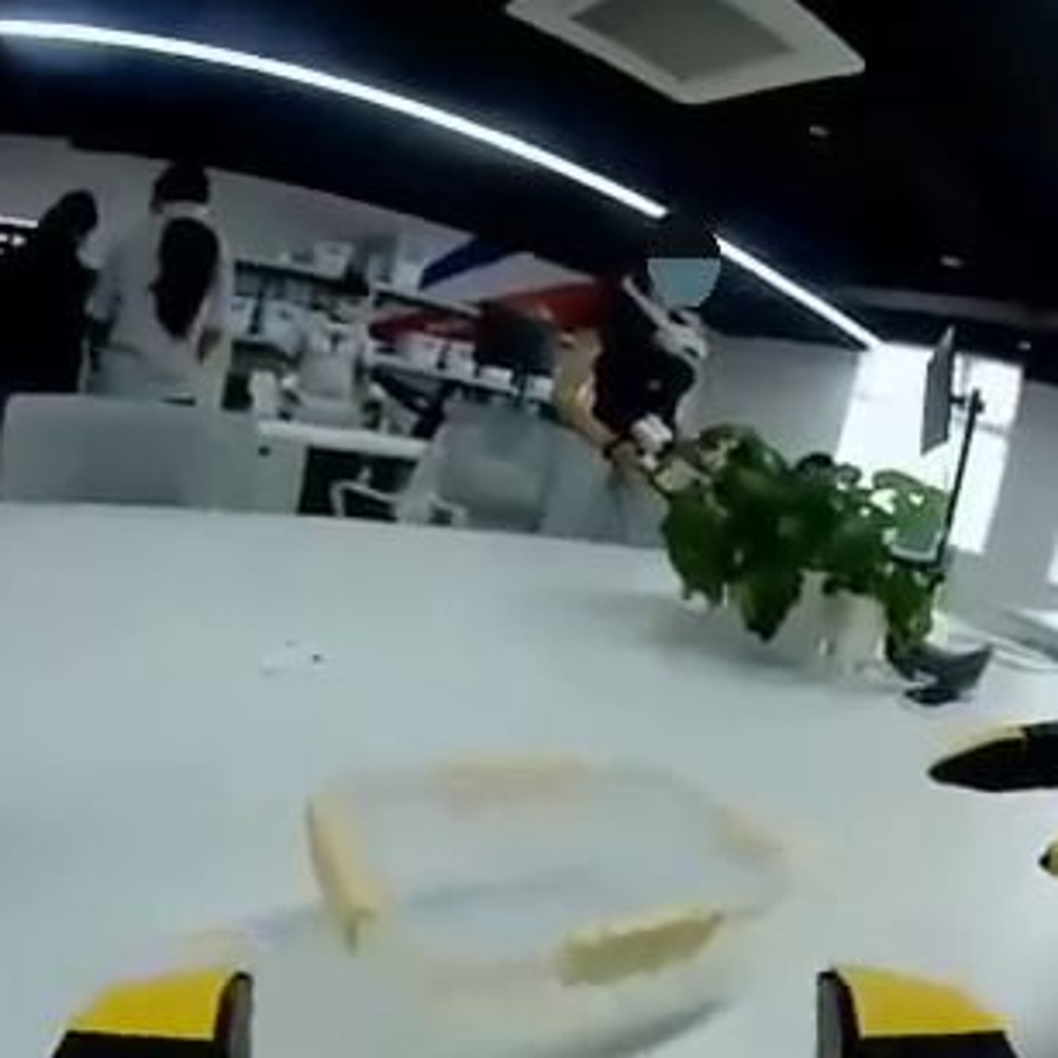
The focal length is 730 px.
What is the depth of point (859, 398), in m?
5.537
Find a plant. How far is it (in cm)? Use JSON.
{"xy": [753, 525], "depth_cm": 82.2}
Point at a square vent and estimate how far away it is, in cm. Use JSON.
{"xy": [715, 25], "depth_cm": 193.8}
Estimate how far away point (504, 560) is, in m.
1.117
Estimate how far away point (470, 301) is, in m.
5.473
